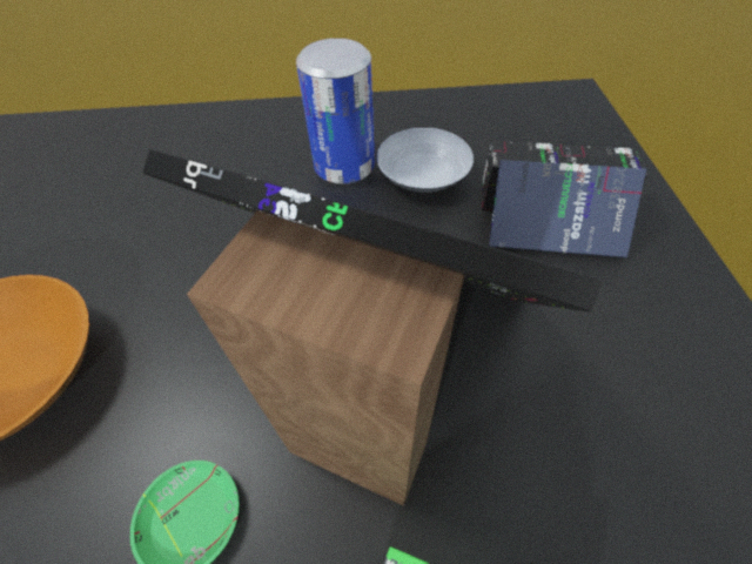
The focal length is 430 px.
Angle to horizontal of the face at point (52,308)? Approximately 45°
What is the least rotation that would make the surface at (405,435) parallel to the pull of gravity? Approximately 0°
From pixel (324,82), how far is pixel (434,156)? Approximately 0.155 m
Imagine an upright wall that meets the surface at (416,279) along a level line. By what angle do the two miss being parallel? Approximately 90°
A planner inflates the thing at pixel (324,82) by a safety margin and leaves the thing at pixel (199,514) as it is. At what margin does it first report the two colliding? Approximately 0.288 m
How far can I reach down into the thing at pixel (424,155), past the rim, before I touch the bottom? Approximately 0.020 m
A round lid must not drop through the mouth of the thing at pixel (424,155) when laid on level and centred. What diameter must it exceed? Approximately 0.096 m
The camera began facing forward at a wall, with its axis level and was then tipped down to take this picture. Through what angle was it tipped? Approximately 53°
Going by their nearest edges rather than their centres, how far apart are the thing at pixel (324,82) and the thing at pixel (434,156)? Approximately 0.005 m
